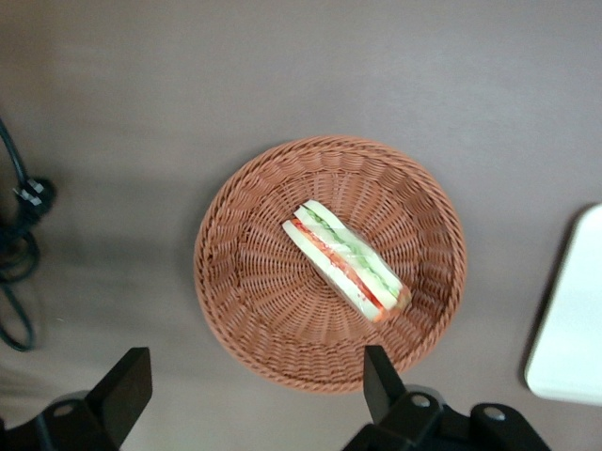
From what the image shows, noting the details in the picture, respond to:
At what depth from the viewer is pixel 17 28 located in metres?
0.379

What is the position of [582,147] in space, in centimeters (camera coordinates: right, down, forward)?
(31.8, -9.5, 41.4)

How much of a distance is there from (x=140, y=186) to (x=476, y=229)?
400 mm

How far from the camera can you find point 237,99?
397 mm

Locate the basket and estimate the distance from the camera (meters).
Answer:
(234, 302), 0.433 meters

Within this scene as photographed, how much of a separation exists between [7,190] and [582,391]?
2.530ft

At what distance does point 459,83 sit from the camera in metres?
0.395

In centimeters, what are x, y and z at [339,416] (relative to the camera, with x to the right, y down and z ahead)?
(4.9, 25.9, 50.5)

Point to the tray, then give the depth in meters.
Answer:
(570, 319), 0.465 meters

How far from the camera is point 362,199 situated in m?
0.413

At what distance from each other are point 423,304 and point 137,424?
42.3 centimetres

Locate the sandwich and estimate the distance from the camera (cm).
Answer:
(342,261), 34.9 cm

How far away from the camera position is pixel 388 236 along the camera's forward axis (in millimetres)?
422

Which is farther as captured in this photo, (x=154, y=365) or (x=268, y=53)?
(x=154, y=365)

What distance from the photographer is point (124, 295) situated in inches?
17.93

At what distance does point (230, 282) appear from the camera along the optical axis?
43.2 cm

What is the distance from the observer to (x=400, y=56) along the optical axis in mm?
387

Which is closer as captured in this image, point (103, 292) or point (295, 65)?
point (295, 65)

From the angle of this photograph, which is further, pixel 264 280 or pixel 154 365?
pixel 154 365

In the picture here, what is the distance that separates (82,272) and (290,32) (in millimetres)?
372
